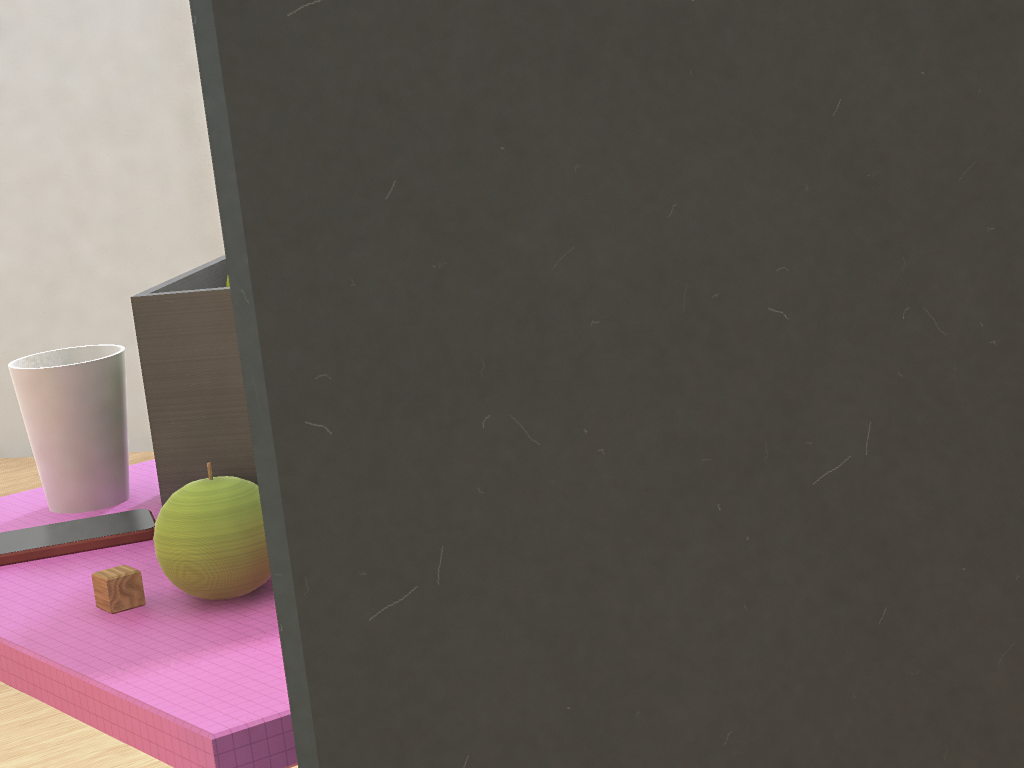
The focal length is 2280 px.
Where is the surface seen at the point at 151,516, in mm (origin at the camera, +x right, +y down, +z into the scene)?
(-248, 91, 1567)

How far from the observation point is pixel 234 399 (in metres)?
1.467

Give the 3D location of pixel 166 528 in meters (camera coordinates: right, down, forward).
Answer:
(-0.203, 0.085, 1.341)

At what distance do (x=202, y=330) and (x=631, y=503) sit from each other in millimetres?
455

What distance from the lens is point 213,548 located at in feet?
4.356

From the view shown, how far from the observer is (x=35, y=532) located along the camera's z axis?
156.0 cm

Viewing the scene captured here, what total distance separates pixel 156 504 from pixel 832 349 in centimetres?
64.3

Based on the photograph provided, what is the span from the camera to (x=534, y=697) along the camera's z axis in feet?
3.521

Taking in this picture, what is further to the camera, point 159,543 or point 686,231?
point 159,543

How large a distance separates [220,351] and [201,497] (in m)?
0.151

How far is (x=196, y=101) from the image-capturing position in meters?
5.407

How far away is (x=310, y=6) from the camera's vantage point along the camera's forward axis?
0.972 metres

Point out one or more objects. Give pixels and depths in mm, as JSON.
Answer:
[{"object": "cup", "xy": [77, 424], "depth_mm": 1622}]

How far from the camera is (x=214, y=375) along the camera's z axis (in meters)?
1.466

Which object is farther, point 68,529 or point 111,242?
point 111,242

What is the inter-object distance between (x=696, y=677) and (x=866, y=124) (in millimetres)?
294

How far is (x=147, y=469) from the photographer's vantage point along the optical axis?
1.762 m

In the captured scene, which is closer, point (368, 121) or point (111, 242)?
point (368, 121)
